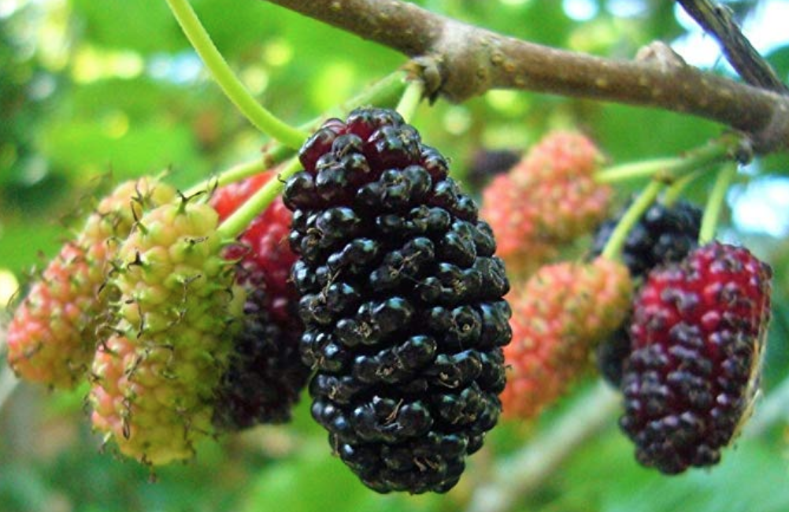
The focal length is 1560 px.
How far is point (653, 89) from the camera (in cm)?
13.3
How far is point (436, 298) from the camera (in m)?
0.108
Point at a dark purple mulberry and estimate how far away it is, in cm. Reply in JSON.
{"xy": [394, 305], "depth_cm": 10.8}
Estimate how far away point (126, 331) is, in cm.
11.7
